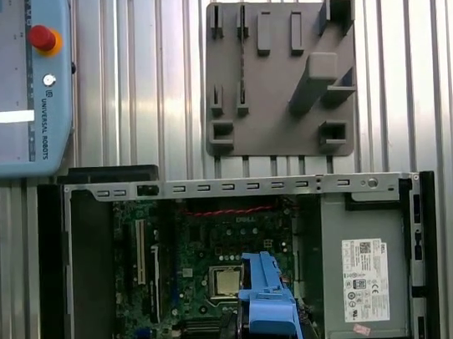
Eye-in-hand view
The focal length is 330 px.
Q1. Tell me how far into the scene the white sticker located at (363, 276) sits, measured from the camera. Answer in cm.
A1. 31.0 cm

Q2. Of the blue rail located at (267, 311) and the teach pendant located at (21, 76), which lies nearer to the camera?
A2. the blue rail

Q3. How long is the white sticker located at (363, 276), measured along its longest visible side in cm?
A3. 7.8 cm

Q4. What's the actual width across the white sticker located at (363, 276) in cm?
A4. 4.2 cm

